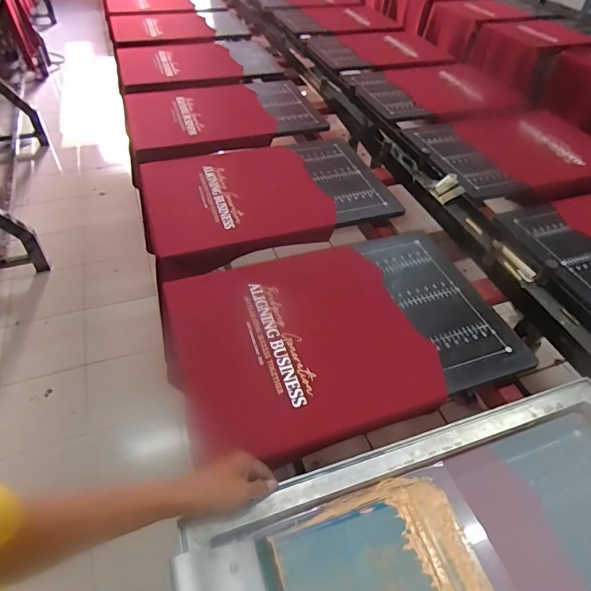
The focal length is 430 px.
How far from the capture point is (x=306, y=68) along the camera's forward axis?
1.716 metres

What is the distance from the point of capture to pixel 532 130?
1270 mm

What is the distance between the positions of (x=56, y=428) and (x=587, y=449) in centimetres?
153.9

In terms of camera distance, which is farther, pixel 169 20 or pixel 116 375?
pixel 169 20

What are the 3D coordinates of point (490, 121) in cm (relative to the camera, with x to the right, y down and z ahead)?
(60.1, -53.6, 131.2)

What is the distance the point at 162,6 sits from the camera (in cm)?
215.6

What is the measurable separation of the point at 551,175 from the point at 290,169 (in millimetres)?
775

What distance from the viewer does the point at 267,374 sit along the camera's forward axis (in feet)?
2.363

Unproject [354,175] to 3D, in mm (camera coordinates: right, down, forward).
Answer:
(157, -320, 1143)

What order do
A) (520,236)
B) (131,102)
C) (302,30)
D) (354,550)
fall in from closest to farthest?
(354,550) → (520,236) → (131,102) → (302,30)

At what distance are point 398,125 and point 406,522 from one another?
123.8cm

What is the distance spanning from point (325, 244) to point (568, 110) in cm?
146.7

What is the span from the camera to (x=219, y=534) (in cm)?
53.2

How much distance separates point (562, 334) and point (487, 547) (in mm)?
418

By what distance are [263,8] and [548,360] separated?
7.209ft

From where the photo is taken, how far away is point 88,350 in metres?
1.658

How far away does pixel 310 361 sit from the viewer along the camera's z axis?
74.3 centimetres

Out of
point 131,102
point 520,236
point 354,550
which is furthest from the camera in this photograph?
point 131,102

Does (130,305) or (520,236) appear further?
(130,305)

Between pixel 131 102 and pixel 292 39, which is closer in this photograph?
pixel 131 102

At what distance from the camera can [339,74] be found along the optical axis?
155.4cm

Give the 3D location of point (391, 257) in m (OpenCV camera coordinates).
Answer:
(0.207, -0.082, 0.930)

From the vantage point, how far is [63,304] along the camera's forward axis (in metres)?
1.781
